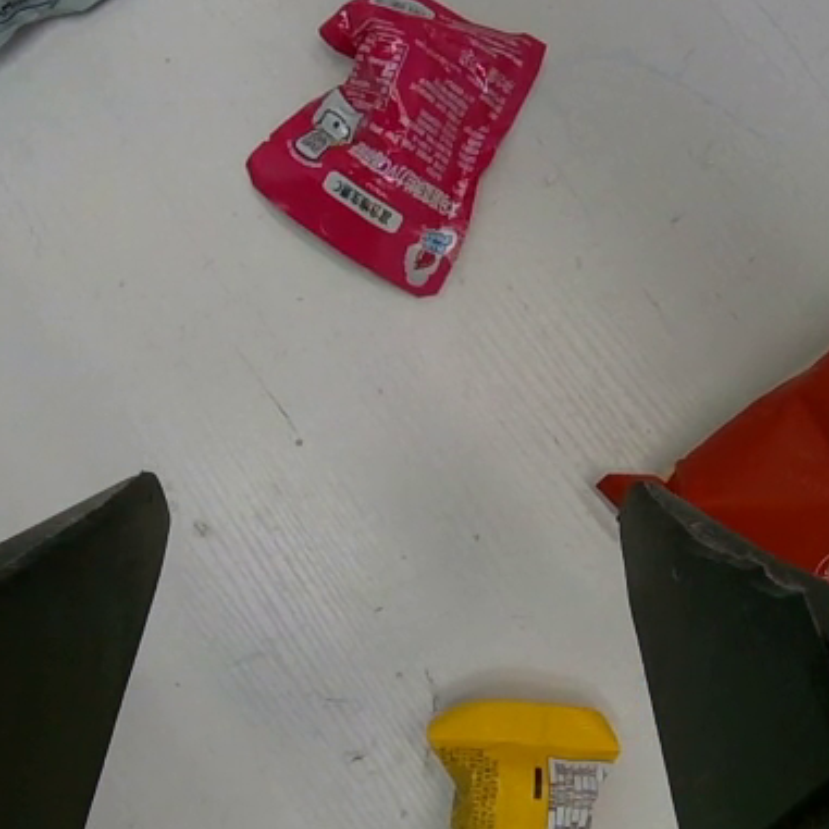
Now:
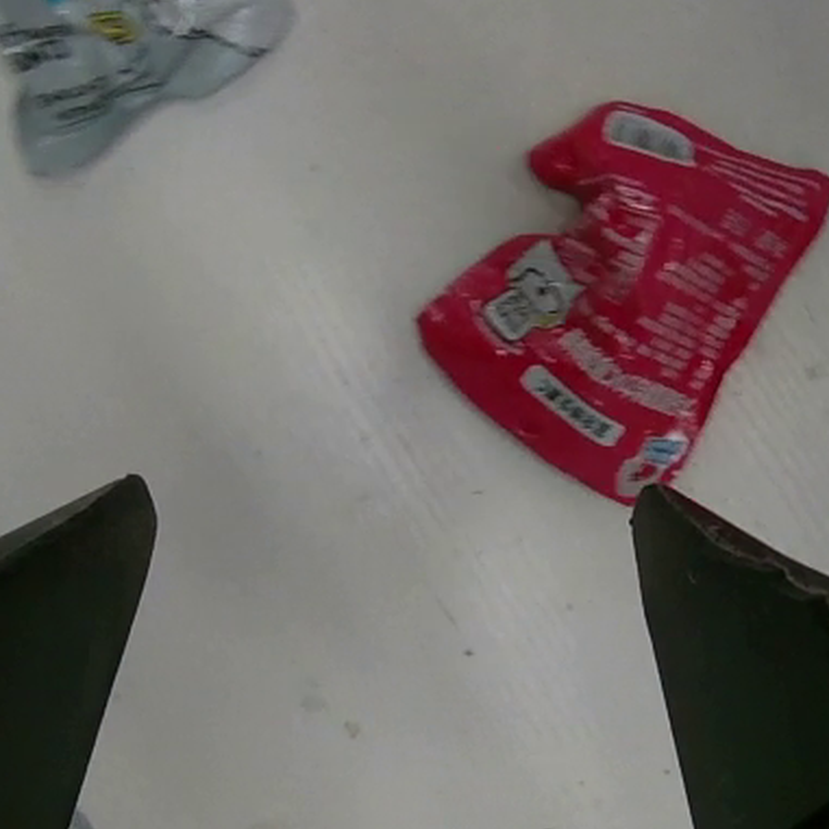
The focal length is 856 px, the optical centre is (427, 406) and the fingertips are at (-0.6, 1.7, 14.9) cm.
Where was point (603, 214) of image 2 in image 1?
[368, 48]
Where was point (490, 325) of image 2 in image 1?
[299, 152]
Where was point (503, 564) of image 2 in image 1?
[323, 359]
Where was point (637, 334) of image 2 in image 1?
[401, 131]
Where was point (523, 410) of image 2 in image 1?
[327, 214]
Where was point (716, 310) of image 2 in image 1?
[467, 133]
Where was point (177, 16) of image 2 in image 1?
out of view
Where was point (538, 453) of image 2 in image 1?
[343, 253]
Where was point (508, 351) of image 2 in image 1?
[311, 166]
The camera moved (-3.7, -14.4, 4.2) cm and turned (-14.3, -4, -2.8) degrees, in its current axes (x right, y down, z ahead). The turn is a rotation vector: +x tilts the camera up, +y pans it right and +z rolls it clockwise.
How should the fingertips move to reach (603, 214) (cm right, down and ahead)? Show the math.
In image 1: (368, 48)
Lens distortion: small
Corrected for the turn = (368, 48) rotated by (14.3, 4, 2.8) degrees = (450, -239)
Shift in y = -239 − 214 = -453 px
Pixels from centre = -239 − 406 = -645 px
Depth = (focal length × move down − pixels from centre × move ahead) ÷ shift = (856 × (-14.4) − (-645) × 4.2) ÷ (-453) = (-12326.4 − (-2709)) ÷ (-453) = -9617.4 ÷ (-453) = 21.2 cm
Right of the camera = (x − centre x) × depth ÷ focal length = (603 − 427) × 21.2 ÷ 856 = 4.4 cm
Down from the camera = (y − centre y) × depth ÷ focal length = (214 − 406) × 21.2 ÷ 856 = -4.8 cm
From the fingertips = (right, down, depth) − fingertips = (4.4, -4.8, 21.2) − (-0.6, 1.7, 14.9) = (5.0, -6.5, 6.3) cm
Between the fingers? no
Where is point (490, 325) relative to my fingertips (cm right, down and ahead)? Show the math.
In image 1: (299, 152)
Lens distortion: small
Corrected for the turn = (299, 152) rotated by (14.3, 4, 2.8) degrees = (368, -107)
Shift in y = -107 − 325 = -432 px
Pixels from centre = -107 − 406 = -513 px
Depth = (focal length × move down − pixels from centre × move ahead) ÷ shift = (856 × (-14.4) − (-513) × 4.2) ÷ (-432) = (-12326.4 − (-2154.6)) ÷ (-432) = -10171.8 ÷ (-432) = 23.5 cm
Right of the camera = (x − centre x) × depth ÷ focal length = (490 − 427) × 23.5 ÷ 856 = 1.7 cm
Down from the camera = (y − centre y) × depth ÷ focal length = (325 − 406) × 23.5 ÷ 856 = -2.2 cm
From the fingertips = (right, down, depth) − fingertips = (1.7, -2.2, 23.5) − (-0.6, 1.7, 14.9) = (2.3, -3.9, 8.6) cm
Between the fingers? no
